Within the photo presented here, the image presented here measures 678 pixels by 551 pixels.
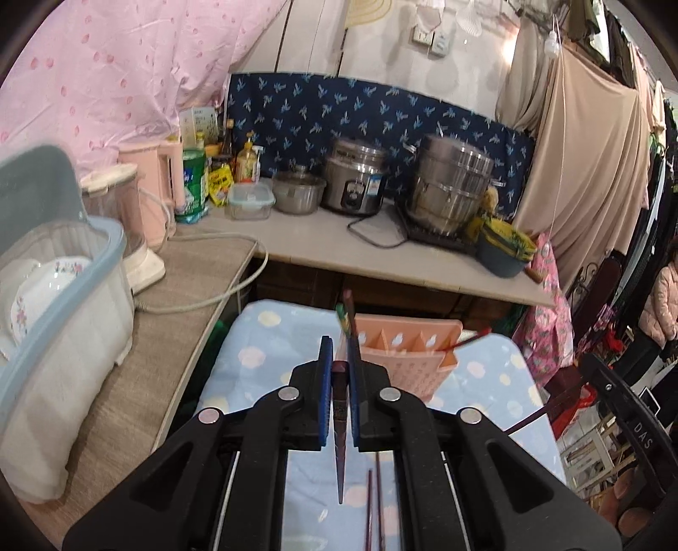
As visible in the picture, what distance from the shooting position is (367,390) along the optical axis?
81 mm

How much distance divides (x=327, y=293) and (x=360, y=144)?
0.524 metres

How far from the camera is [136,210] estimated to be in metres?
0.400

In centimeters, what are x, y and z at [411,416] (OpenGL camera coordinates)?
(2.0, -4.0, -6.3)

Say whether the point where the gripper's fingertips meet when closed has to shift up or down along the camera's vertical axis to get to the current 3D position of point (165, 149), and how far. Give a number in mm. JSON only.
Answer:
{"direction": "up", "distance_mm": 301}

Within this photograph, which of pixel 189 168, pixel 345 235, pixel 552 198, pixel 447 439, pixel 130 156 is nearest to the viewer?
pixel 447 439

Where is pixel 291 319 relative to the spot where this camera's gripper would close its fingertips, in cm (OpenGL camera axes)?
(-9.8, -5.7, -39.0)

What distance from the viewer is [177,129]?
702 mm

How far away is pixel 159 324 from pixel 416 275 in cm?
61.6

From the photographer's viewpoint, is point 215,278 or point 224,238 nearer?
point 215,278

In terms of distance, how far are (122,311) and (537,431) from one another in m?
0.740

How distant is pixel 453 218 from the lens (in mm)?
806

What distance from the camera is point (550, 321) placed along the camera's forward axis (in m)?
0.818

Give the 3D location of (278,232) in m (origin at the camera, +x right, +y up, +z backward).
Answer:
(-0.178, 0.121, -0.728)

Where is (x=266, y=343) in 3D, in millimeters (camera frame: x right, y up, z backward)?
(-136, -127, -455)

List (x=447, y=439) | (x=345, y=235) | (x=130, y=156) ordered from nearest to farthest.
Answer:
(x=447, y=439) → (x=130, y=156) → (x=345, y=235)

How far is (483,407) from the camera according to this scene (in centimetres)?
39.9

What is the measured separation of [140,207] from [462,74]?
1374 millimetres

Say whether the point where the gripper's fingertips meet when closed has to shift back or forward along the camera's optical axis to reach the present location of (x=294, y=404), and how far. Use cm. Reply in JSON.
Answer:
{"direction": "back", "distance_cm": 5.9}

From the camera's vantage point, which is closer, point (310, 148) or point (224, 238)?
point (224, 238)

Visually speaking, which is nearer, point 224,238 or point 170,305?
point 170,305

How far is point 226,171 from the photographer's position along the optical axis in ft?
2.691

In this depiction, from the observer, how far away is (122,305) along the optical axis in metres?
0.246

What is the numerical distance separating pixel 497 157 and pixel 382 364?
1151mm

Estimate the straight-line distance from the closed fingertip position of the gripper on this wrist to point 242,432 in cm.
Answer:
7.5

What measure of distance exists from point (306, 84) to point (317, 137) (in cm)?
24.5

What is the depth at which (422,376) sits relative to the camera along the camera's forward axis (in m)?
0.347
